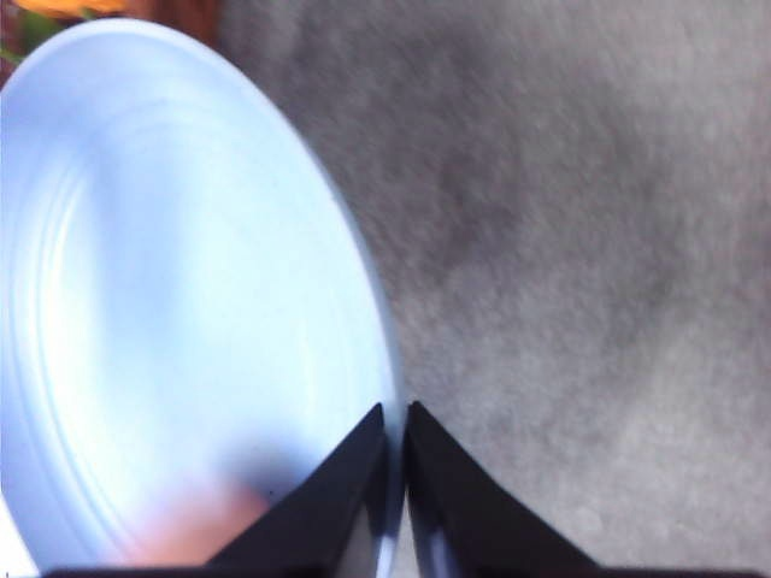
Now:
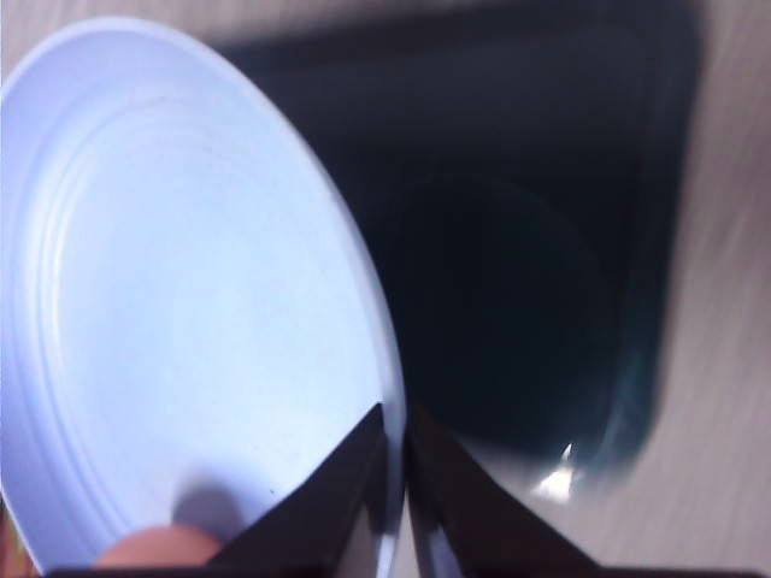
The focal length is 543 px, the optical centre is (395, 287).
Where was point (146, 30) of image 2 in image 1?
moved
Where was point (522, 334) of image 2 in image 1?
out of view
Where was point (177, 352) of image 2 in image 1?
out of view
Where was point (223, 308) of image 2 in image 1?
out of view
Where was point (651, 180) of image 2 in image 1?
out of view
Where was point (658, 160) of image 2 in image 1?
out of view
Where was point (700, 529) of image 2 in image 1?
out of view
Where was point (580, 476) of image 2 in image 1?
out of view
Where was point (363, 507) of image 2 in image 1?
on the gripper
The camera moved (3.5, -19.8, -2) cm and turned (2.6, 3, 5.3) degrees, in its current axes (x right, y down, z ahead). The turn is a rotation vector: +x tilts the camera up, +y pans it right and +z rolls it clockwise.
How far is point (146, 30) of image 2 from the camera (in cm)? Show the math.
In image 1: it moved, so can't triangulate
Depth ≈ 12.8 cm
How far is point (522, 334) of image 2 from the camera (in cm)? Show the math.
In image 1: out of view, so can't triangulate
Depth ≈ 19.1 cm
